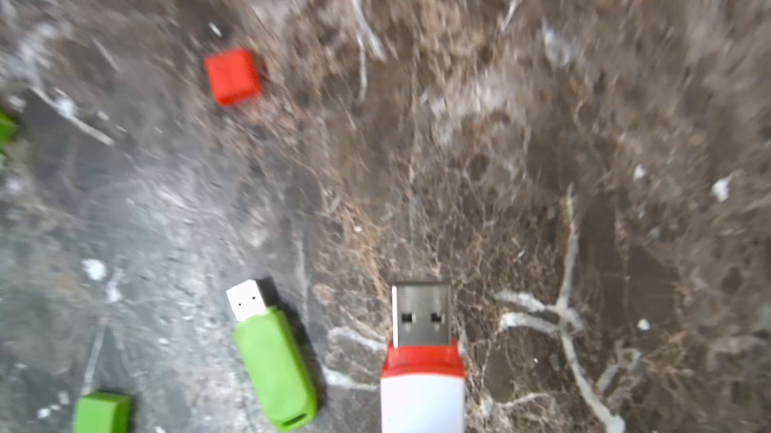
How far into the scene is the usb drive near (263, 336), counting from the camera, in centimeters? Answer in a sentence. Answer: Measured from the camera, the usb drive near (263, 336) is 16.2 cm away.
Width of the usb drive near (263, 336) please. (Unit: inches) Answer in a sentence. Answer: To grasp the usb drive near (263, 336), the gripper must open about 0.8 in.
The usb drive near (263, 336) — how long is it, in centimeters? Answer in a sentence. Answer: At full length, the usb drive near (263, 336) measures close to 5.7 cm.
